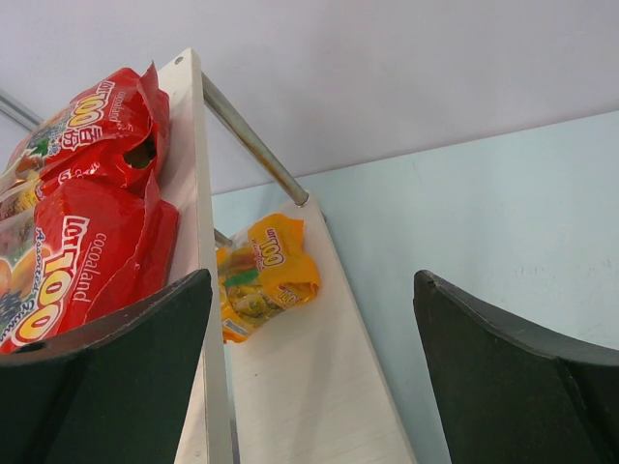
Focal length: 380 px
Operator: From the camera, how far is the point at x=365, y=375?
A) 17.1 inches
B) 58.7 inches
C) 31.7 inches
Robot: A)
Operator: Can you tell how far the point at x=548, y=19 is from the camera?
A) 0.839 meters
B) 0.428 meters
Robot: B)
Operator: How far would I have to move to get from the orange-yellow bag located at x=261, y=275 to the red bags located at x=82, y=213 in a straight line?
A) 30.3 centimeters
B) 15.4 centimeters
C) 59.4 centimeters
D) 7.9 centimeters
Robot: A)
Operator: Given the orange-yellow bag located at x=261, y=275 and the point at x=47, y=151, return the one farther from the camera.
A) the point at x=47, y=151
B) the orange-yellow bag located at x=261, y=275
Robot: B)
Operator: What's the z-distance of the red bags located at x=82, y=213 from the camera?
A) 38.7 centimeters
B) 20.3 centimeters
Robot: B)
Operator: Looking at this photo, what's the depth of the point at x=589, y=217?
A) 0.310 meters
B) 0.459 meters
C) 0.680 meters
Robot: B)
